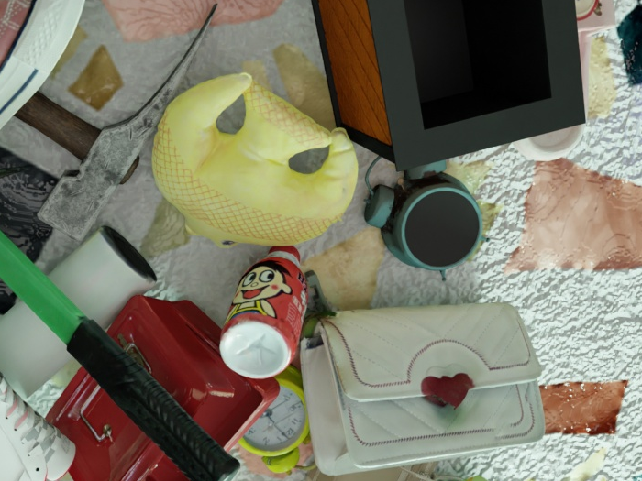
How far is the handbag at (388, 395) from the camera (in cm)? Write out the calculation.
Edges: (304, 392), (539, 392)
Real span ≈ 20.7 cm
Apparent span = 539 - 304 = 235 px
Focal length ≈ 840 px
Depth = focal length × real span / apparent span = 840 × 20.7 / 235 = 74.0 cm
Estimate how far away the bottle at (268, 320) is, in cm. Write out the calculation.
Edges: (282, 246), (255, 379)
Real span ≈ 11.3 cm
Apparent span = √((282 - 255)² + (379 - 246)²) = 136 px
Depth = focal length × real span / apparent span = 840 × 11.3 / 136 = 69.8 cm
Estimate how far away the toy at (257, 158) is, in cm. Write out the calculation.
Edges: (152, 159), (357, 159)
Real span ≈ 16.7 cm
Apparent span = 357 - 152 = 205 px
Depth = focal length × real span / apparent span = 840 × 16.7 / 205 = 68.4 cm
